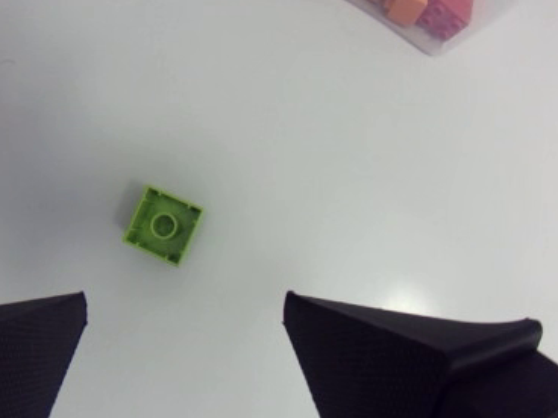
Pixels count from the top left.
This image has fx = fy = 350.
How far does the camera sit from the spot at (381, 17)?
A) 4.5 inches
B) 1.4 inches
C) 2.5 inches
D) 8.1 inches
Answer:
D
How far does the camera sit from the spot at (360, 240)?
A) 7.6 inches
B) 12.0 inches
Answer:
A
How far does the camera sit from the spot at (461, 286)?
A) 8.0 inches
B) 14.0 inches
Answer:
A
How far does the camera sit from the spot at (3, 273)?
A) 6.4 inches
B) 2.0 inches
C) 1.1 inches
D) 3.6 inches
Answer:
A
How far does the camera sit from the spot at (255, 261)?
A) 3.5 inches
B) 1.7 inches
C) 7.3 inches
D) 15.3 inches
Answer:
C
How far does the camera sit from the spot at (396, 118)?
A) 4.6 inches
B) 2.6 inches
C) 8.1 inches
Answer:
C
